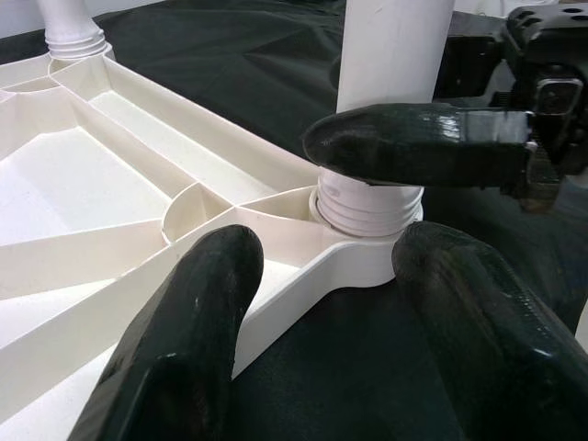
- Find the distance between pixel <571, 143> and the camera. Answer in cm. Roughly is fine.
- 12 cm
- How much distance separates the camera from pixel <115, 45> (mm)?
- 427 mm
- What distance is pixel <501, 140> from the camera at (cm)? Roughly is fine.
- 11 cm
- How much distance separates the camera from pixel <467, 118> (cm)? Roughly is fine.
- 11 cm
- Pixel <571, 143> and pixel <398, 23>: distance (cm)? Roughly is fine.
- 7 cm
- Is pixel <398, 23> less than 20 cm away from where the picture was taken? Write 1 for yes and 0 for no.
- 1
